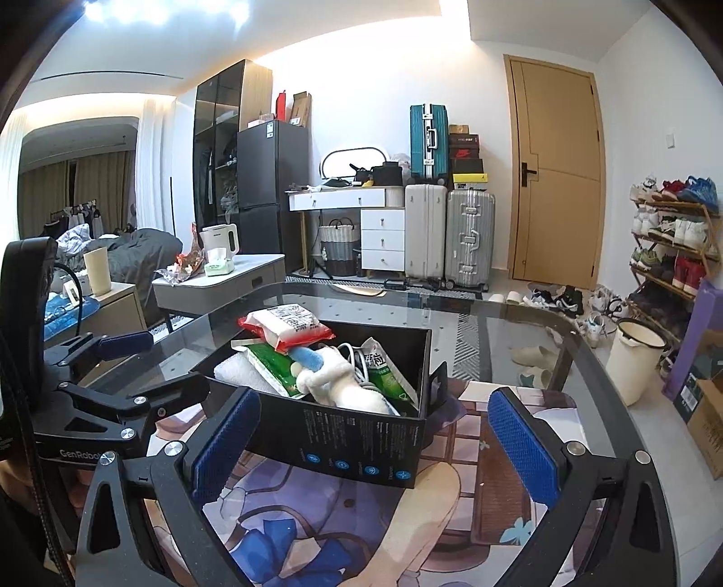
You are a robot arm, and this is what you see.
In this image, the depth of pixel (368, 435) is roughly 15.6 cm.
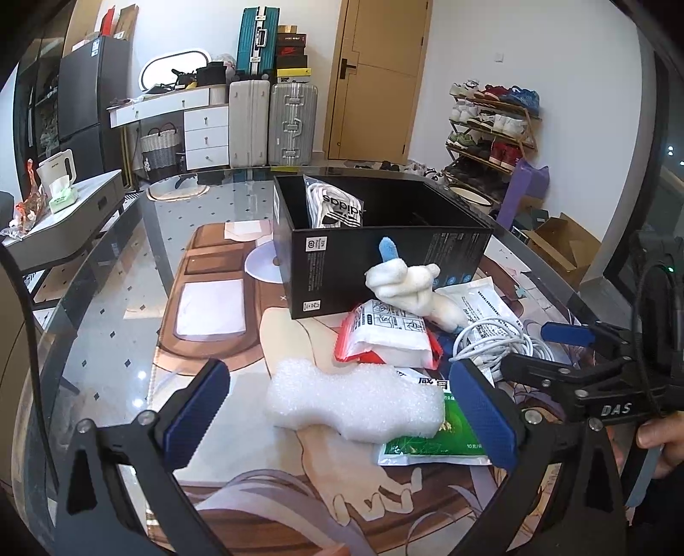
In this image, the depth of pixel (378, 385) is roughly 13.0 cm.
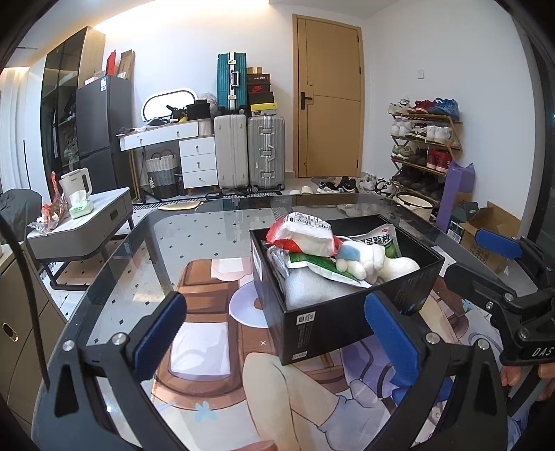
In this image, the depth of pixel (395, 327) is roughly 7.2 cm.
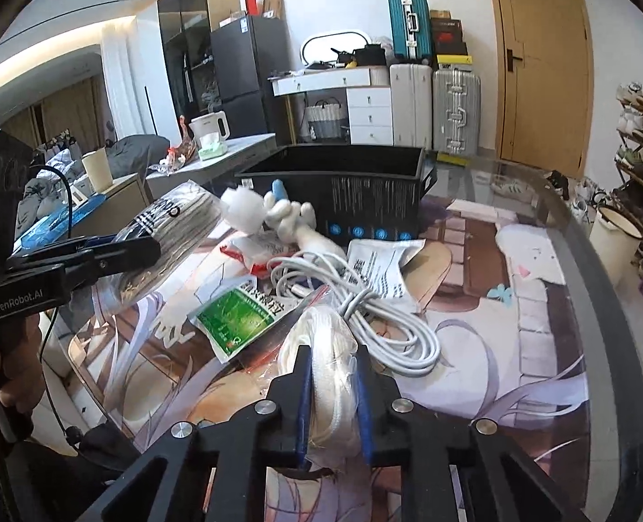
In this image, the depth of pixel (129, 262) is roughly 13.9 cm.
